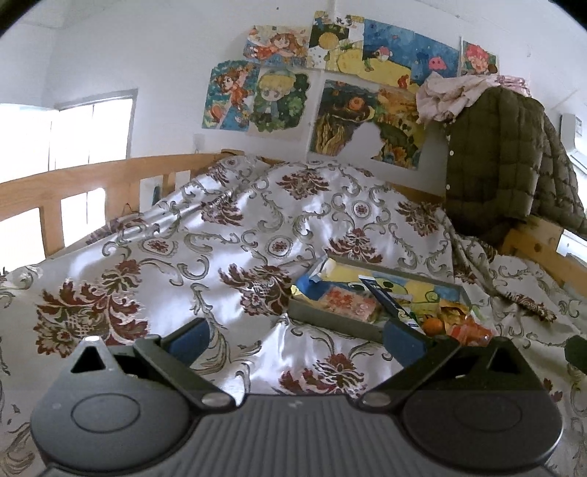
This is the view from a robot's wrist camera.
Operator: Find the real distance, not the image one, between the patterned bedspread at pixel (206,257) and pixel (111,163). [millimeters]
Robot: about 302 millimeters
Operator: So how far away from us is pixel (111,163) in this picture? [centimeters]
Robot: about 45.0 centimeters
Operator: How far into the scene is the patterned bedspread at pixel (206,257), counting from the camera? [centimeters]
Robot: about 45.9 centimeters
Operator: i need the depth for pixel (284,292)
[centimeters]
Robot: about 49.0 centimeters
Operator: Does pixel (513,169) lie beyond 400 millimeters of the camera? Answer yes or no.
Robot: yes
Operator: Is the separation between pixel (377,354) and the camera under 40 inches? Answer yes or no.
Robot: yes
